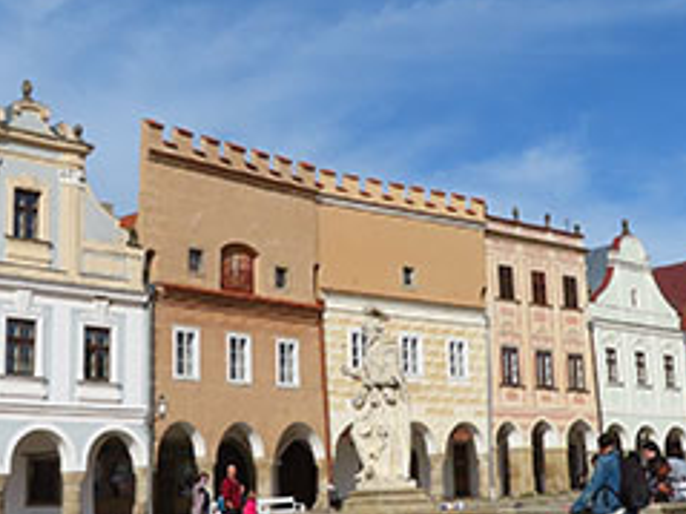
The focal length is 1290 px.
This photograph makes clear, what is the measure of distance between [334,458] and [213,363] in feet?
19.8

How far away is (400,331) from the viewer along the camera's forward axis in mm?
41830

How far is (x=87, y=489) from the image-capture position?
35725 millimetres

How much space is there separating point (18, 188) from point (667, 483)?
23.8m

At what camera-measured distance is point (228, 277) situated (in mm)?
38432

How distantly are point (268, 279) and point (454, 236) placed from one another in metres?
8.08

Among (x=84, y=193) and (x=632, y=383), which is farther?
(x=632, y=383)

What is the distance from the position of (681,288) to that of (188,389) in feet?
83.2

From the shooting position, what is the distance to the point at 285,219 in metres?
40.4

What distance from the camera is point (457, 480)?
44401 mm

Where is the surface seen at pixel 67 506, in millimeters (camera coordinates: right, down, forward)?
(-7108, 6454, 33730)

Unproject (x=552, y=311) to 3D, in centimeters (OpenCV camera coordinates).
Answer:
(772, 201, 4726)

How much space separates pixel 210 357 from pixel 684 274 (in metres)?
25.3

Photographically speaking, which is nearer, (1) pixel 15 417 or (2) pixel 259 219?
(1) pixel 15 417

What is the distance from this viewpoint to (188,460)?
38202 mm

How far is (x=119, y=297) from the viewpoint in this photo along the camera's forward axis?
3581 cm

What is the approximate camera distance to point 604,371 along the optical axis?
159 feet

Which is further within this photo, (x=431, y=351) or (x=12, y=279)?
(x=431, y=351)

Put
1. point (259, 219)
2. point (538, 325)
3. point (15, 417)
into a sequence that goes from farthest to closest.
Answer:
point (538, 325)
point (259, 219)
point (15, 417)

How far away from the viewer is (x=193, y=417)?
3672 cm

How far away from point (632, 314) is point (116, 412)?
22934 mm

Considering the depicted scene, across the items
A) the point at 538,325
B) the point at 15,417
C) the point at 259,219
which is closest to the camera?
the point at 15,417

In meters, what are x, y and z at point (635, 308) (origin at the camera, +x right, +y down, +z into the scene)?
(11.47, 2.03, 50.17)
